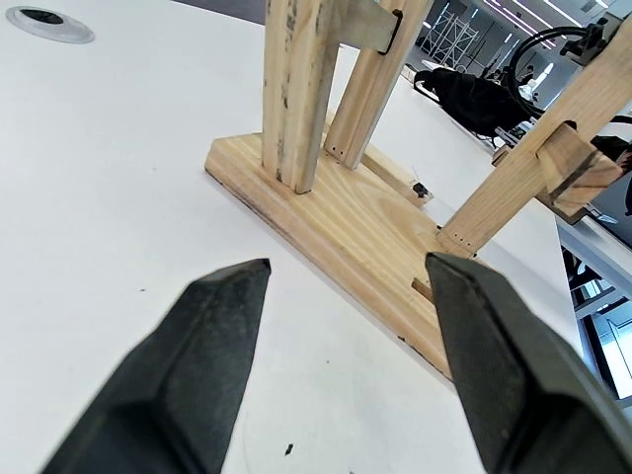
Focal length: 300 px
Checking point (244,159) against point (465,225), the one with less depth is point (244,159).
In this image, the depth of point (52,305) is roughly 12.6 centimeters.
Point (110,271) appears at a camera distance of 14.6 centimeters.
